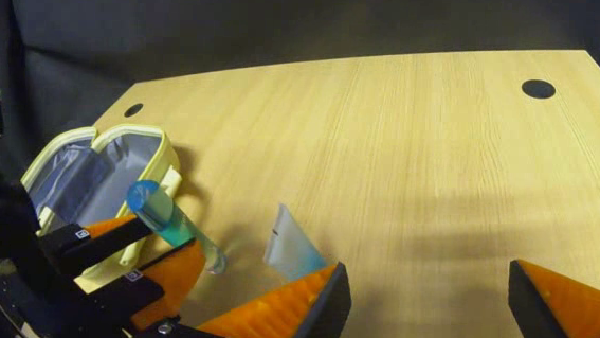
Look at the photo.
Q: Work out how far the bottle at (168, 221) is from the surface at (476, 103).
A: around 0.420 m
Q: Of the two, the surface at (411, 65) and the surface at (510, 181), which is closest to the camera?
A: the surface at (510, 181)
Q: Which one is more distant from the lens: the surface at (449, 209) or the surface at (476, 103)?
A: the surface at (476, 103)
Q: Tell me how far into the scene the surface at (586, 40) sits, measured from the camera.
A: around 0.392 m
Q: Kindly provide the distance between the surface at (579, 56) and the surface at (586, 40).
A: around 0.038 m
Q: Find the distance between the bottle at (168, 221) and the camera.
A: around 0.295 m
